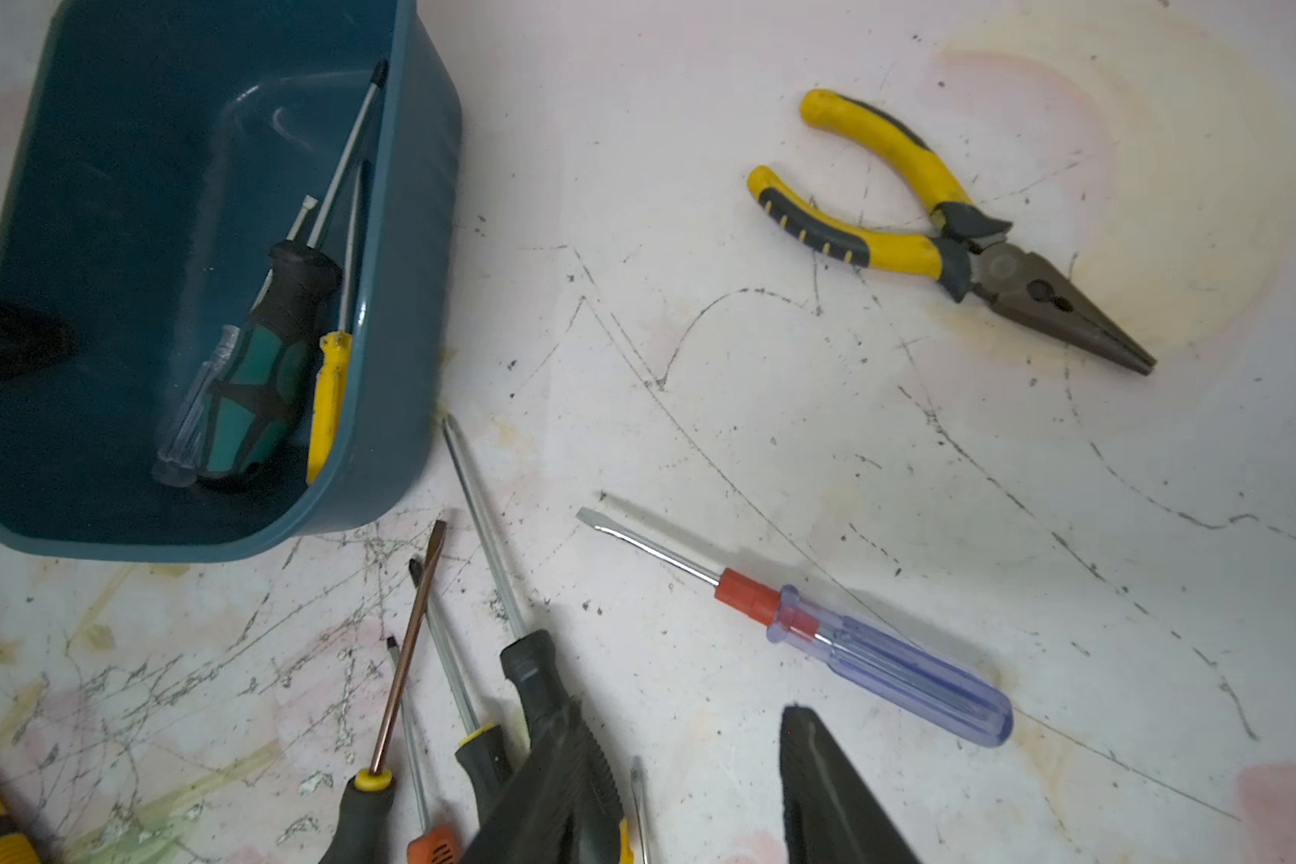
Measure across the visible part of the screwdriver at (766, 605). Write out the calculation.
Physical size ≈ 16.5 cm
Edge pixels: (578, 511), (1011, 728)
Apparent size = √((1011 − 578)² + (728 − 511)²) = 484 px
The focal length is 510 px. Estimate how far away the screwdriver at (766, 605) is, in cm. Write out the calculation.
Depth = focal length × physical size / apparent size = 510 × 16.5 / 484 = 17.4 cm
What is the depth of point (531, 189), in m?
0.25
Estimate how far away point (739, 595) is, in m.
0.19
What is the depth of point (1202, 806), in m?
0.17
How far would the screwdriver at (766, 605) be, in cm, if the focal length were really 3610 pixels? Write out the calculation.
Depth = focal length × physical size / apparent size = 3610 × 16.5 / 484 = 123.1 cm
